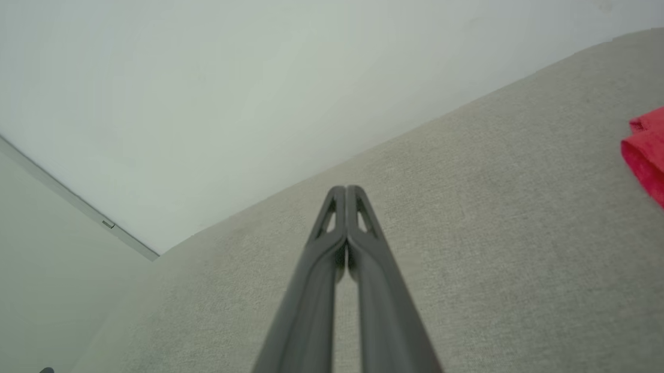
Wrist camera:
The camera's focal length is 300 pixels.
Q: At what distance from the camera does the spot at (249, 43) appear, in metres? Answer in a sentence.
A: The spot at (249, 43) has a depth from the camera of 0.597 metres.
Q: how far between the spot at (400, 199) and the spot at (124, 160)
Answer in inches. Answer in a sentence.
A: Measured point to point, the spot at (400, 199) and the spot at (124, 160) are 33.1 inches apart.
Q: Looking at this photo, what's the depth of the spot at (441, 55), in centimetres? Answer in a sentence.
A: In this image, the depth of the spot at (441, 55) is roughly 55.6 centimetres.
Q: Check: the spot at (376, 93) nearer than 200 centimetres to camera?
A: Yes.
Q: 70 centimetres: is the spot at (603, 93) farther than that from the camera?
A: No.
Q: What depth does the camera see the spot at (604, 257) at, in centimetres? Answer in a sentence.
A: The spot at (604, 257) is at a depth of 18.4 centimetres.
